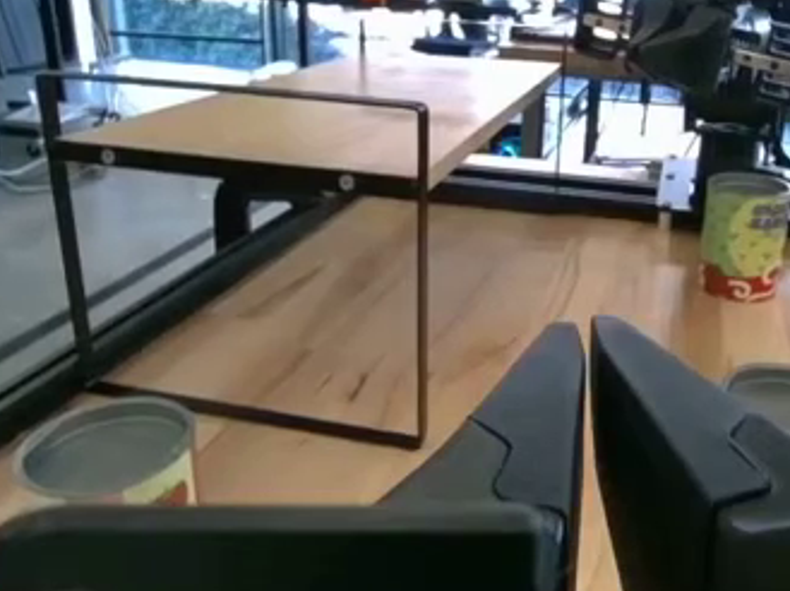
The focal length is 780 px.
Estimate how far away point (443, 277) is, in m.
0.61
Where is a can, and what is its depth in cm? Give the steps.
Position in the image: (104, 457)
Opposite edges: (18, 451), (190, 451)
Apparent size = 190 - 18 = 172 px
Physical size ≈ 6.4 cm
Distance = focal length · physical size / apparent size = 780 · 6.4 / 172 = 29.0 cm
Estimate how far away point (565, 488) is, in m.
0.06
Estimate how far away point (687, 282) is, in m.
0.62
